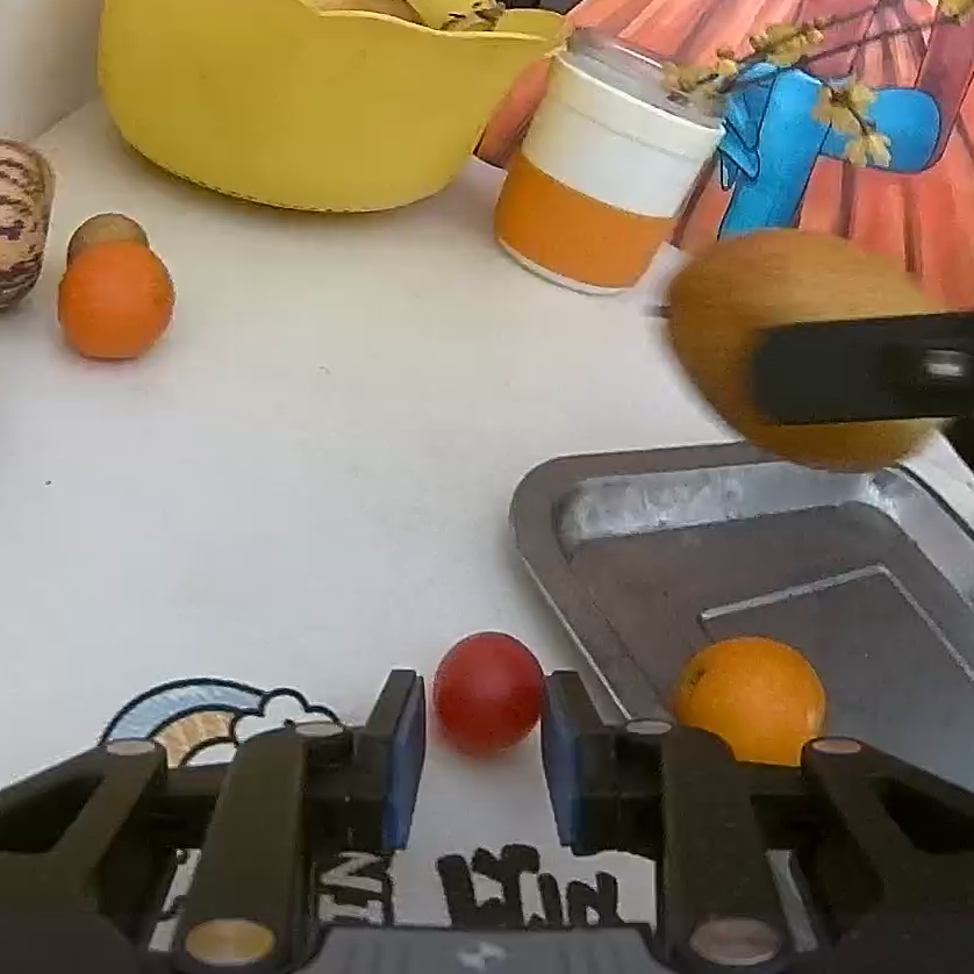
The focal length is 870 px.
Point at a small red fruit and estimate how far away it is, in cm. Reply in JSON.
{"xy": [485, 686], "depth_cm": 15.6}
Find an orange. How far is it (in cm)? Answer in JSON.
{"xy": [116, 287], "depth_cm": 21.1}
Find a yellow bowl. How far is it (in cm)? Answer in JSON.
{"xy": [265, 99], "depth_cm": 26.9}
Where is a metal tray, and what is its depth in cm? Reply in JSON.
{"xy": [659, 556], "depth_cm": 24.6}
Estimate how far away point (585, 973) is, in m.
0.056
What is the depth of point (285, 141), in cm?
28.4
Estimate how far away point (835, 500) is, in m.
0.305
